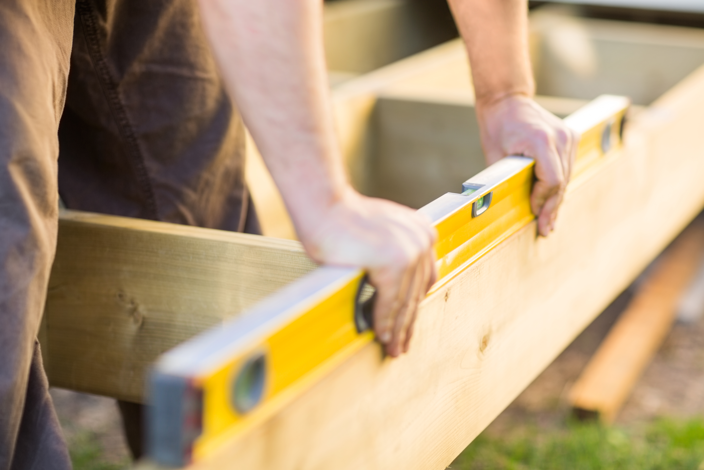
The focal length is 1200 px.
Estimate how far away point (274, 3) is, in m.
1.347
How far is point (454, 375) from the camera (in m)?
1.682
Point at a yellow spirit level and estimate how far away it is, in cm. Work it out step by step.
Position in the image: (334, 310)
Edges: (151, 437), (626, 106)
Apparent size = √((626 - 151)² + (437 - 106)²) = 579 px
True size ≈ 62.0 cm
Depth = focal length · true size / apparent size = 1200 · 62.0 / 579 = 128.5 cm
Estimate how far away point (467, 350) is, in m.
1.716
